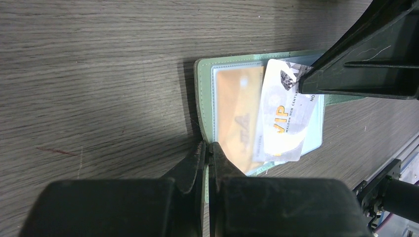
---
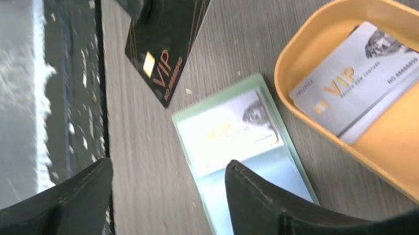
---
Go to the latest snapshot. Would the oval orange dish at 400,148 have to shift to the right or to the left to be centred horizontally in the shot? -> left
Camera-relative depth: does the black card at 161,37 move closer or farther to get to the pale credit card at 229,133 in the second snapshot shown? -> farther
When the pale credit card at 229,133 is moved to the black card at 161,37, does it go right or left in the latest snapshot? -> left
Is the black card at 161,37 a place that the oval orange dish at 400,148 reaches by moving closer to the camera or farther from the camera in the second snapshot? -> closer
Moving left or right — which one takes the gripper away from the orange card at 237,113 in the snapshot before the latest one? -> left
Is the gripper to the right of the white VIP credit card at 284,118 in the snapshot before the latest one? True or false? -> false
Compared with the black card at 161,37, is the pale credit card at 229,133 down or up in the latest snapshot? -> down
